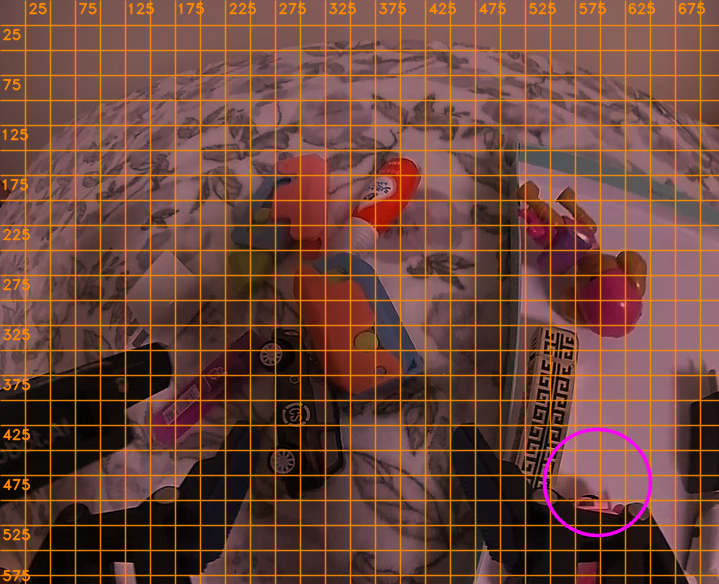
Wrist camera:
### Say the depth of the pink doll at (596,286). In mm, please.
Roughly 129 mm from the viewpoint.

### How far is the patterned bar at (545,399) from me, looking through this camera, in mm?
Somewhere near 127 mm.

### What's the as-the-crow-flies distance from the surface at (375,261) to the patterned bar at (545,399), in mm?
Roughly 112 mm in a straight line.

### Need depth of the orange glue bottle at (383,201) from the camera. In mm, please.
Estimated at 186 mm.

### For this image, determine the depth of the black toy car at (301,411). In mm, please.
Its depth is about 129 mm.

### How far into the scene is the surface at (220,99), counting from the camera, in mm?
Approximately 325 mm.

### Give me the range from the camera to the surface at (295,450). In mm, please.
Roughly 119 mm.

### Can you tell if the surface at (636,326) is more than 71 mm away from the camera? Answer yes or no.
yes

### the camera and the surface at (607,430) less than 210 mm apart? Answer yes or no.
yes

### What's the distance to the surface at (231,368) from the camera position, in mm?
Close to 162 mm.

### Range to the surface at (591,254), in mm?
Approximately 140 mm.

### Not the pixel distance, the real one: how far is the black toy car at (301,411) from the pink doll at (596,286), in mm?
Just about 137 mm.

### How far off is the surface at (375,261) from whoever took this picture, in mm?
It's 191 mm away.

